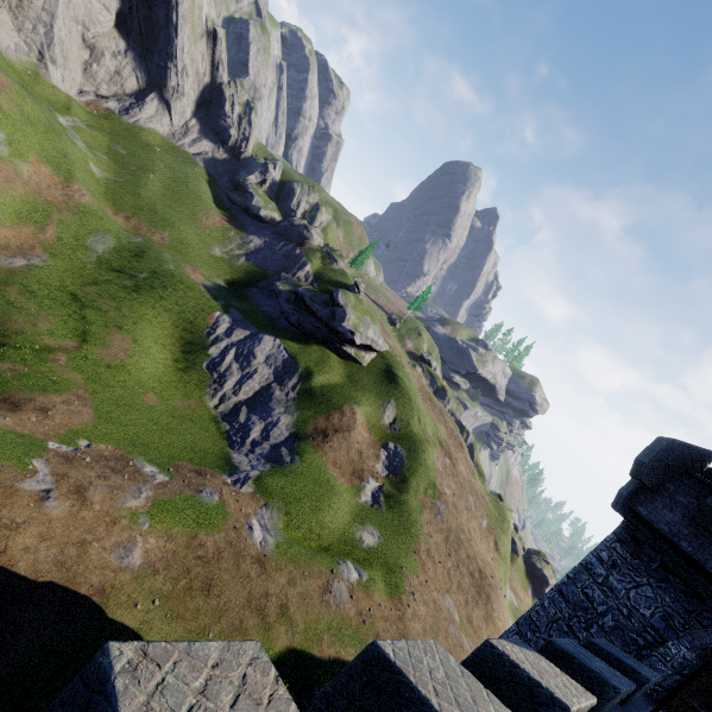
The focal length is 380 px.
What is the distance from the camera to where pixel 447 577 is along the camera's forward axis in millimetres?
32324

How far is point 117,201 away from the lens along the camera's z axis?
4990 cm

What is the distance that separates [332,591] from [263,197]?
2564 inches

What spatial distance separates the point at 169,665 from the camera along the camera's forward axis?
2744mm

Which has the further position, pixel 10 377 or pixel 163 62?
pixel 163 62

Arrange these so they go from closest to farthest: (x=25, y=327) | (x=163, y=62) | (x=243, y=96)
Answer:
1. (x=25, y=327)
2. (x=163, y=62)
3. (x=243, y=96)

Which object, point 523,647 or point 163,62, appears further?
point 163,62

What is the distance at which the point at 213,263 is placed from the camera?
5548 cm

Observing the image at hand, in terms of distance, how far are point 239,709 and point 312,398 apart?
1578 inches

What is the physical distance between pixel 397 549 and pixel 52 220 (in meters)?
46.5

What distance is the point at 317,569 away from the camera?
23.9 meters

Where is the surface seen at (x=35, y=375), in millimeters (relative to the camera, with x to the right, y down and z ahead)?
(-21491, 1261, 25393)

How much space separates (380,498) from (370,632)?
13959 millimetres

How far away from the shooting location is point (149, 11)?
60854mm

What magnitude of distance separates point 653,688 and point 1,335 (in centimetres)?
4007

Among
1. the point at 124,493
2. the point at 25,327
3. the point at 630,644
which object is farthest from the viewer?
the point at 25,327

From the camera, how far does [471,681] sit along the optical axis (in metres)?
4.68

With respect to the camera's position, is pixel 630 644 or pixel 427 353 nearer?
pixel 630 644

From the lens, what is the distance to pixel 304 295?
166 feet

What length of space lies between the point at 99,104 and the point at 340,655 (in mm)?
77646

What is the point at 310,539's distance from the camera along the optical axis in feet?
90.0

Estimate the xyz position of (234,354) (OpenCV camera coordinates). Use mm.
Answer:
(-13700, -156, 42908)

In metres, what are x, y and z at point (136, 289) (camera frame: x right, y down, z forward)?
(-23.80, -7.22, 40.92)
